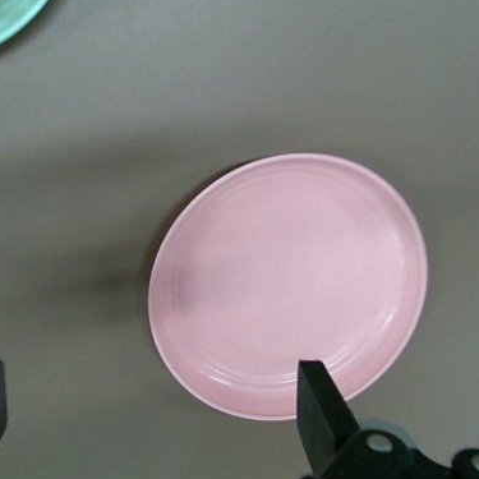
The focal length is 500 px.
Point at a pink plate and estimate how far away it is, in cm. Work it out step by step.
Location: (295, 261)
Opposite edges: (152, 333), (421, 237)
Size in the image = √((421 − 152)² + (333 − 237)²) = 286 px
Real size ≈ 19.7 cm
Depth = focal length × real size / size in the image = 500 × 19.7 / 286 = 34.4 cm
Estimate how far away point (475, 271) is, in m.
0.38
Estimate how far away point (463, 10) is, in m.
0.34
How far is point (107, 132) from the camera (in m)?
0.32
